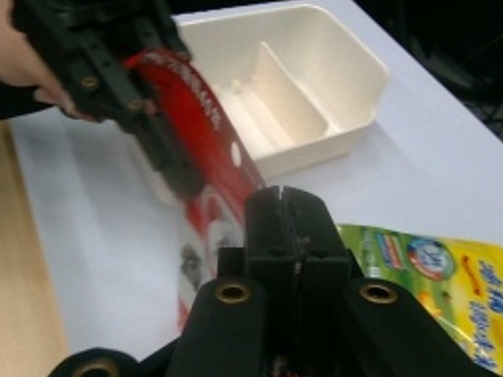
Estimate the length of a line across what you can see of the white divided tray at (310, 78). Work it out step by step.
Real size ~ 16.3 cm
Opposite edges: (256, 12), (343, 153)
Size in the image = sqrt((343 - 256)**2 + (153 - 12)**2) = 166 px
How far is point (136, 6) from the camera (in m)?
0.218
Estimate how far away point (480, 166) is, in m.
0.469
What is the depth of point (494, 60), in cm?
145.1
